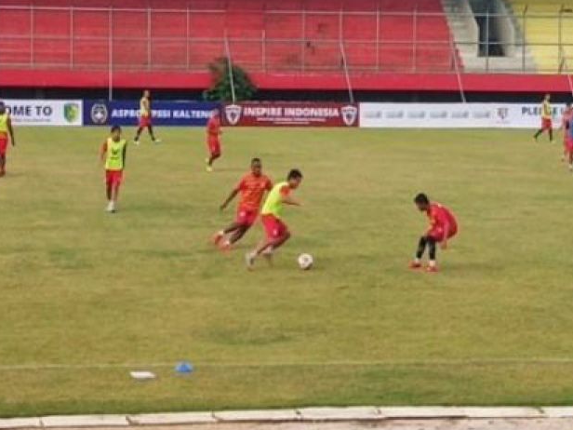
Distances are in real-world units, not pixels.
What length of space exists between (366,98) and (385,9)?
316 inches

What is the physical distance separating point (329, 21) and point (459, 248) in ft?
158

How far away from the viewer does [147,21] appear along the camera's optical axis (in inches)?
2832

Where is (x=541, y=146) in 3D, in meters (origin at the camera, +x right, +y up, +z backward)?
(7.80, 2.09, -52.36)

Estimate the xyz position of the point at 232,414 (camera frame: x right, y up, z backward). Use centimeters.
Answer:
(-49, -181, -1565)

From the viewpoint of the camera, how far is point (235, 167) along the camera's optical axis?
42169 mm

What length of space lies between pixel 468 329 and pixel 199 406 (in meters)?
4.97

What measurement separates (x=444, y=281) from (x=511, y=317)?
9.78ft

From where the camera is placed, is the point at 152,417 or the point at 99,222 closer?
the point at 152,417

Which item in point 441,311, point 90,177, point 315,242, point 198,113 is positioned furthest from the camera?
point 198,113

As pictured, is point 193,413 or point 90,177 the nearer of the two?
point 193,413

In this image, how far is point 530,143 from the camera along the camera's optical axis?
176 ft

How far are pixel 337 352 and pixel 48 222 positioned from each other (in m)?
12.4

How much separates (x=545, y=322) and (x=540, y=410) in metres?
4.96

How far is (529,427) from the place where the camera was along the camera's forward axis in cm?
1529

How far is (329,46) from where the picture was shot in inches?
2874

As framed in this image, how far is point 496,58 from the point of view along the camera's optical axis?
72.8 metres

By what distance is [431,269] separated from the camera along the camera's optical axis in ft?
81.7

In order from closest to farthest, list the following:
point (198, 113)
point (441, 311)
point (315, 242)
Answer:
point (441, 311)
point (315, 242)
point (198, 113)

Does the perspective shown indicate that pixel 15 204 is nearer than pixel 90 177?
Yes

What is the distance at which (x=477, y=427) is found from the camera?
15289 millimetres

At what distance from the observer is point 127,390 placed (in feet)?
55.2

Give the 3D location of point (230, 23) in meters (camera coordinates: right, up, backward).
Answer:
(-2.42, 8.21, -73.38)
